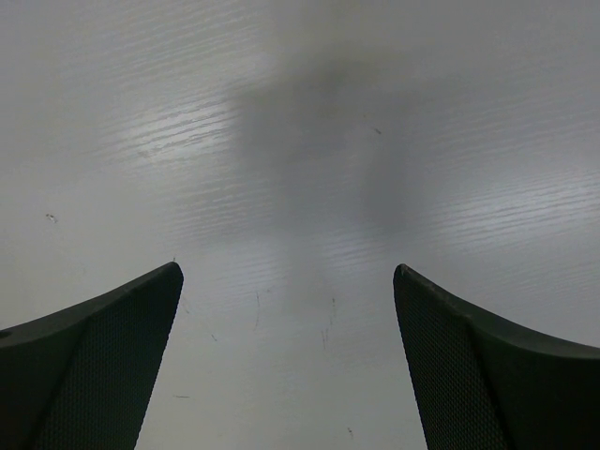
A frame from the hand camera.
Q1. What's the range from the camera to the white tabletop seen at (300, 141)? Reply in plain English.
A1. The white tabletop seen at (300, 141) sits about 21.9 centimeters away.

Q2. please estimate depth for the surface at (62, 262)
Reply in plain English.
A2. Roughly 25.0 centimeters from the viewpoint.

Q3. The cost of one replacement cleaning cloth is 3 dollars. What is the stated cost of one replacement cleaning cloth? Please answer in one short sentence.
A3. The stated cost is 3 dollars.

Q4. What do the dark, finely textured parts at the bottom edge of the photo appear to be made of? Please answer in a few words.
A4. Textured rubber or plastic

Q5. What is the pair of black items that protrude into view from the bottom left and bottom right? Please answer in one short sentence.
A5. They appear to be the fingers of the gripper.

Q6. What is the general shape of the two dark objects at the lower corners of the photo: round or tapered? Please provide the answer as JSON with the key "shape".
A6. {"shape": "tapered"}

